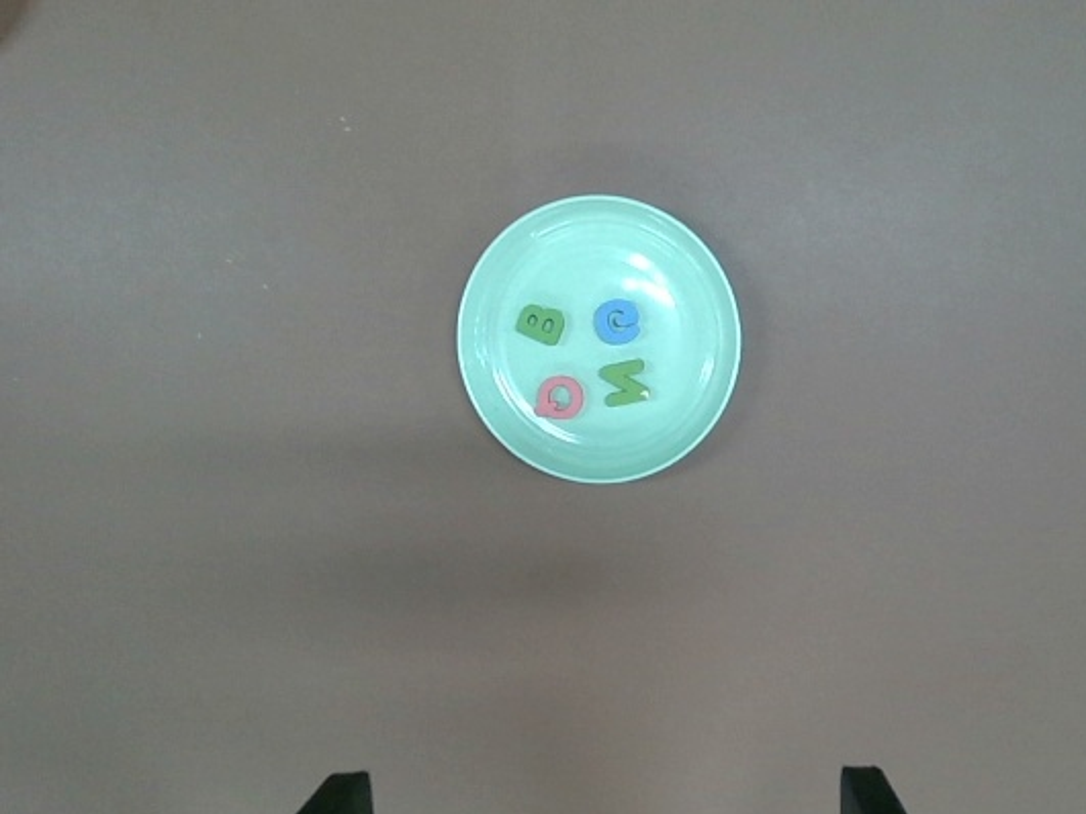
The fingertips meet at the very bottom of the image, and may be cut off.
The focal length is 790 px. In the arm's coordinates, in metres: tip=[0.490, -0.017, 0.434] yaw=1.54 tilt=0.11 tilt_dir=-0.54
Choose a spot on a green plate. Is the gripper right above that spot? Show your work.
Green plate: at (598, 311)
Where the gripper would land: (667, 457)
Error right in the picture ~ -0.049 m
Error up in the picture ~ 0.103 m
Picture right, in the arm's axes = (cos(yaw), sin(yaw)) = (cos(1.54), sin(1.54)) = (0.031, 1.000)
Picture up, in the arm's axes = (-sin(yaw), cos(yaw)) = (-1.000, 0.031)
Move = error right * picture right + error up * picture up = -0.049 * (0.031, 1.000) + 0.103 * (-1.000, 0.031) = (-0.105, -0.046) m
New position = tip + move = (0.490, -0.017) + (-0.105, -0.046) = (0.385, -0.063) m
Distance to move = sqrt((-0.105)**2 + (-0.046)**2) = 0.115 m
Lined up (within 0.02 m)? 0.115 >= 0.02, so no
